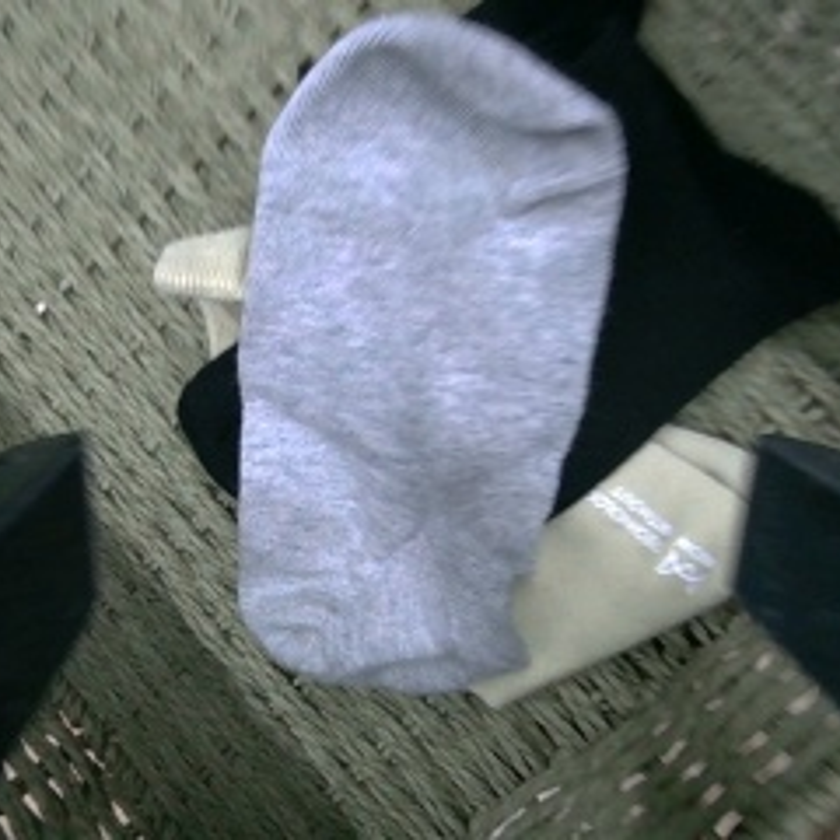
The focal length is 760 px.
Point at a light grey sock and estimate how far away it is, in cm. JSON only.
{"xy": [446, 166], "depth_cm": 15.1}
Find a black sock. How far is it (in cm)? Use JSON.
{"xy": [733, 260], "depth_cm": 17.9}
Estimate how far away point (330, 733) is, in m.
0.20
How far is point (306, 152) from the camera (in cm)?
14.3
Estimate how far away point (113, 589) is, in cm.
21.4
